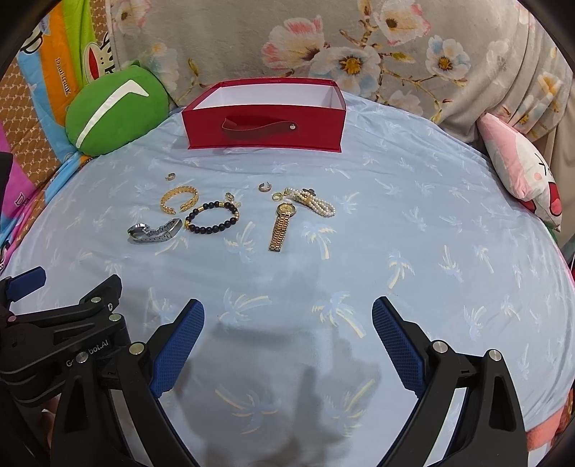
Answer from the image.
Camera-to-spot at (422, 112) range?
(A) 39.6cm
(B) 55.7cm

(B) 55.7cm

From this vantage point, how far off is the spot at (428, 359)?
(A) 12.0cm
(B) 6.3cm

(B) 6.3cm

Tell me the distance from the camera to the spot at (461, 231).
(A) 27.8cm
(B) 15.8cm

(A) 27.8cm

